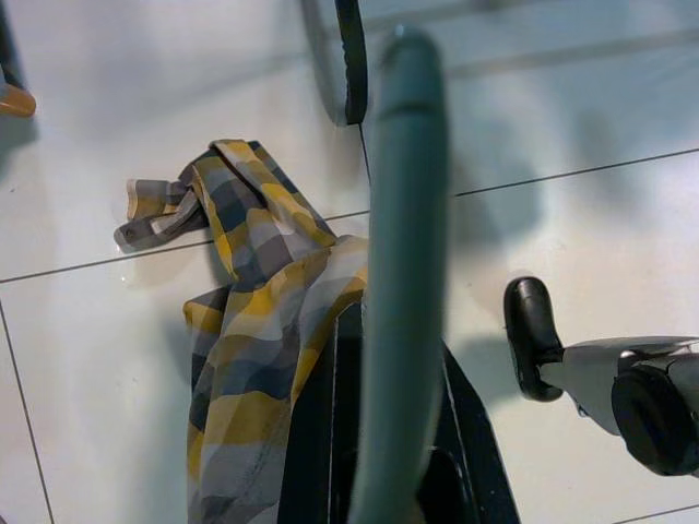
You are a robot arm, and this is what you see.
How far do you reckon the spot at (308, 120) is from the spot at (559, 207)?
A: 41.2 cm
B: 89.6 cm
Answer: A
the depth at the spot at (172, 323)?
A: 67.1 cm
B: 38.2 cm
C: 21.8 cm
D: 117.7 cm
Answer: A
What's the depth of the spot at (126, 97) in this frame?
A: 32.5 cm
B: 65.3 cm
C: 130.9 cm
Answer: B
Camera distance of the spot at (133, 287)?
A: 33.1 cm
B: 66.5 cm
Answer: B
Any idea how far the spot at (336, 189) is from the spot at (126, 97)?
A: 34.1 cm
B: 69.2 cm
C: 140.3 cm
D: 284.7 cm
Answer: A
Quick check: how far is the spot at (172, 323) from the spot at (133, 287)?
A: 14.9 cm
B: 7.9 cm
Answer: B
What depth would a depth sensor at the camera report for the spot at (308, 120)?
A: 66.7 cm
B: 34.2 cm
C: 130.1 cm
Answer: A
